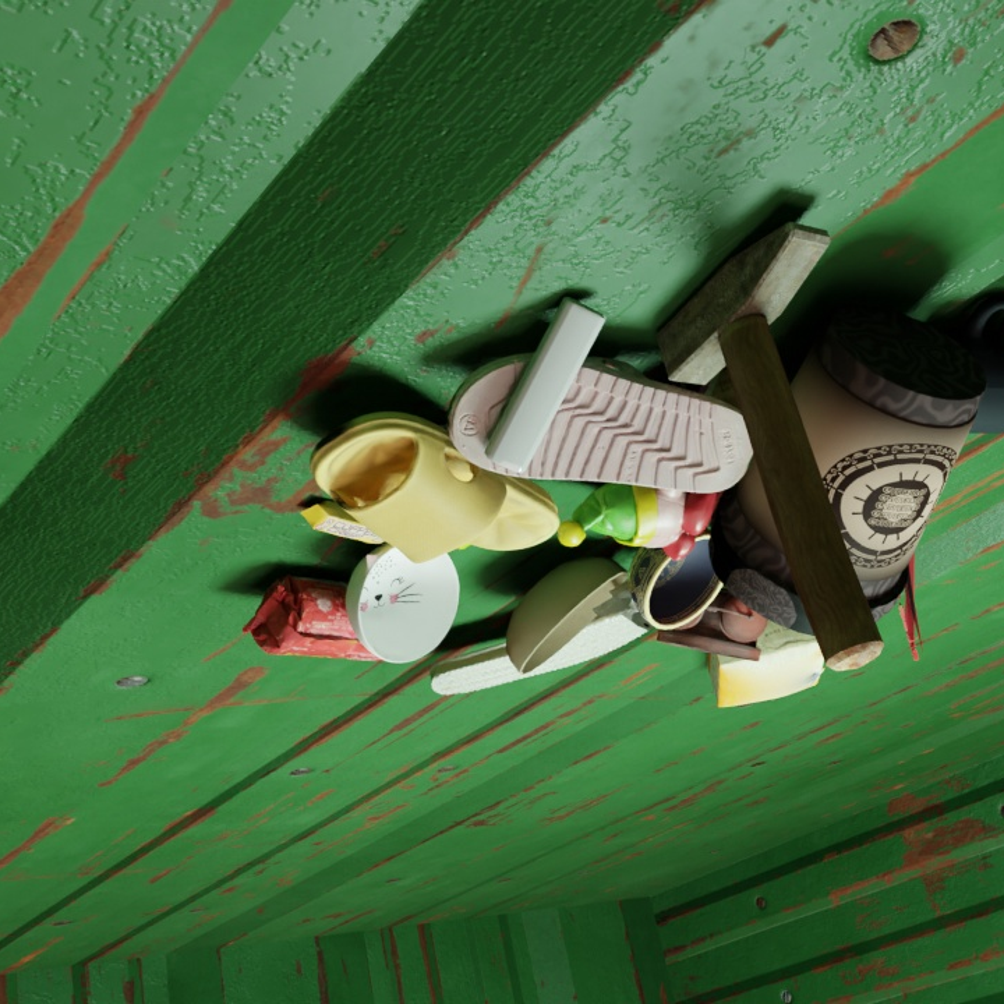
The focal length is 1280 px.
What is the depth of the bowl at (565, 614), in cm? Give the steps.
Edge pixels: (505, 647), (620, 567)
Physical span parallel to the image plane: about 14.3 cm
Span in pixels = sqrt((620 - 505)^2 + (647 - 567)^2) = 140 px
Distance from the camera = focal length * physical span / span in pixels = 1280 * 14.3 / 140 = 130.7 cm
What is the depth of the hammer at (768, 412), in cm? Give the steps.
Edge pixels: (779, 226), (835, 671)
Physical span parallel to the image plane: about 30.0 cm
Span in pixels = sqrt((835 - 779)^2 + (671 - 226)^2) = 449 px
Distance from the camera = focal length * physical span / span in pixels = 1280 * 30.0 / 449 = 85.5 cm
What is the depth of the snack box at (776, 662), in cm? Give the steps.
Edge pixels: (712, 680), (818, 648)
Physical span parallel to the image plane: about 14.6 cm
Span in pixels = sqrt((818 - 712)^2 + (680 - 648)^2) = 111 px
Distance from the camera = focal length * physical span / span in pixels = 1280 * 14.6 / 111 = 168.4 cm
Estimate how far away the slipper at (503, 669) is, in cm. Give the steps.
Edge pixels: (430, 684), (645, 627)
Physical span parallel to the image plane: about 24.9 cm
Span in pixels = sqrt((645 - 430)^2 + (684 - 627)^2) = 222 px
Distance from the camera = focal length * physical span / span in pixels = 1280 * 24.9 / 222 = 143.6 cm
